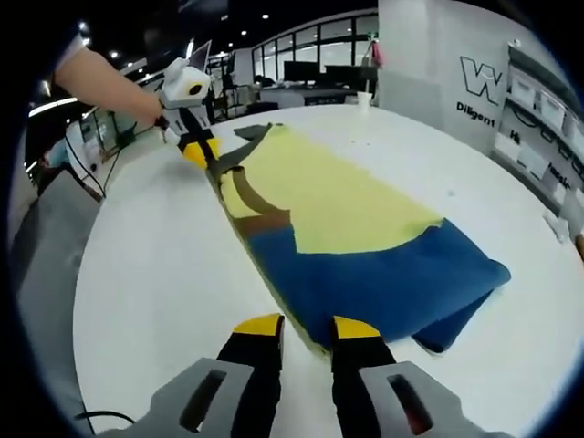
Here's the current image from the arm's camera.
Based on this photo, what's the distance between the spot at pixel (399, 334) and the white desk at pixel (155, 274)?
approx 22.3cm
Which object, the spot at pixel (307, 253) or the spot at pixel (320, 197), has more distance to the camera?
The spot at pixel (320, 197) is further away.
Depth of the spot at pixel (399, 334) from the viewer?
11.0cm, roughly.
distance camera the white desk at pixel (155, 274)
Estimated at 15.1cm.
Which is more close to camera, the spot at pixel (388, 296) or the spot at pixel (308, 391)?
That's the spot at pixel (308, 391).
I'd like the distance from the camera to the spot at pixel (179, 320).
Its depth is about 12.1cm.
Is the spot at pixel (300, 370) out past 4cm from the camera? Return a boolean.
true
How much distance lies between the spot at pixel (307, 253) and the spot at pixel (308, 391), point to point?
Straight line: 11.0cm.
